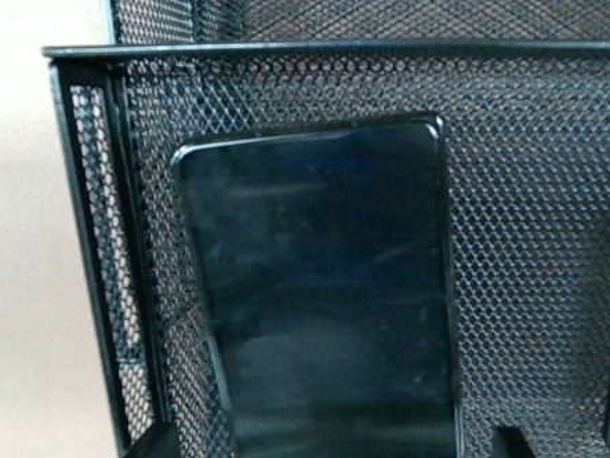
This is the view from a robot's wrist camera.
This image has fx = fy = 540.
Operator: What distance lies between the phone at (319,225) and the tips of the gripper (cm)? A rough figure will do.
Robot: About 7 centimeters straight-line.
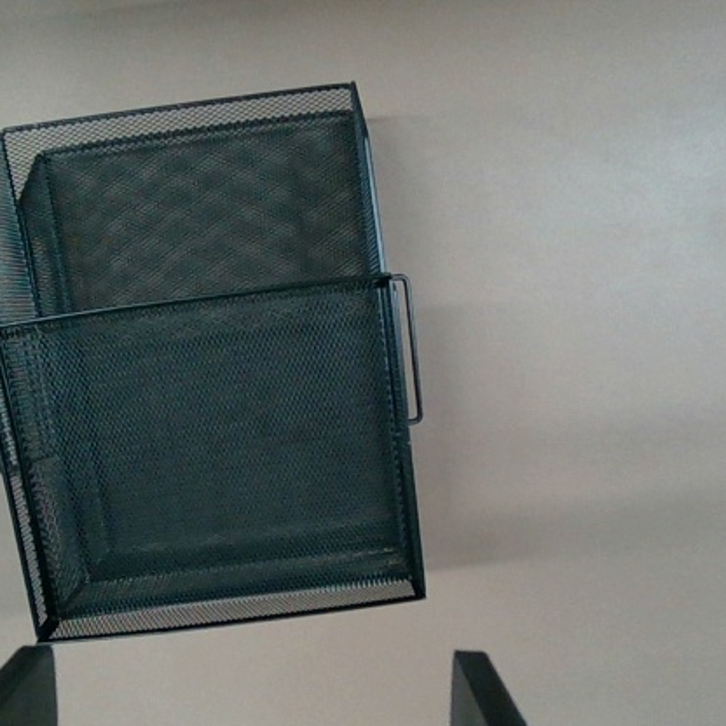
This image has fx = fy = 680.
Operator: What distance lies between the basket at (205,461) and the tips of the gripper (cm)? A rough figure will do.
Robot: About 39 centimeters straight-line.
